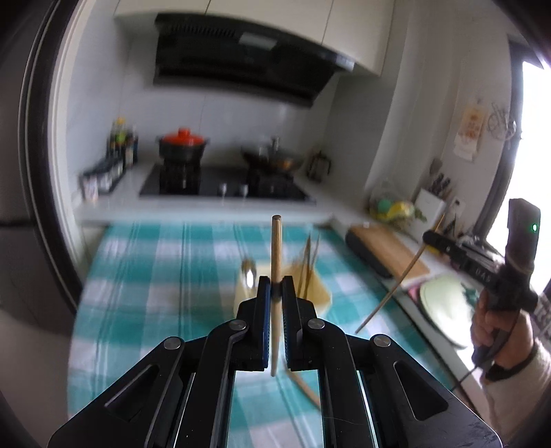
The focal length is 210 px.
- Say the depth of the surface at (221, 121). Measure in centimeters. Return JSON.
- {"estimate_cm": 104.3}
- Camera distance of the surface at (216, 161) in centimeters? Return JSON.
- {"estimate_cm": 115.2}
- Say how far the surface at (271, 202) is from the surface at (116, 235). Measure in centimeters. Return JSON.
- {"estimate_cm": 59.5}
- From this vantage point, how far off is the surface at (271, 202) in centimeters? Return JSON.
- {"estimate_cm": 85.4}
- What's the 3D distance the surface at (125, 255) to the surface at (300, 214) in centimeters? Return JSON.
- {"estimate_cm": 63.4}
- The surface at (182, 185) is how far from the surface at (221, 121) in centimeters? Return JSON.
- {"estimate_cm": 48.1}
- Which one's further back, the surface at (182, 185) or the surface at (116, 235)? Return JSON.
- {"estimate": "surface at (182, 185)"}
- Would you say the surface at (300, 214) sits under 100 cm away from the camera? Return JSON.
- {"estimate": true}
